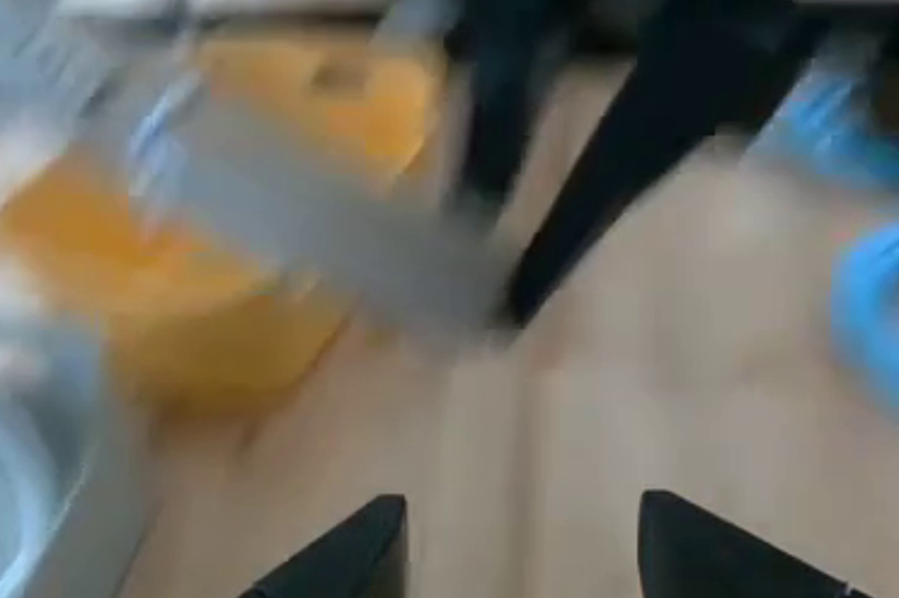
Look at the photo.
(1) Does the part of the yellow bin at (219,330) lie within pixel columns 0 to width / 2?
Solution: Yes.
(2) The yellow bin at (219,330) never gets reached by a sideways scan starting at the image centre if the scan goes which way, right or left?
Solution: Right.
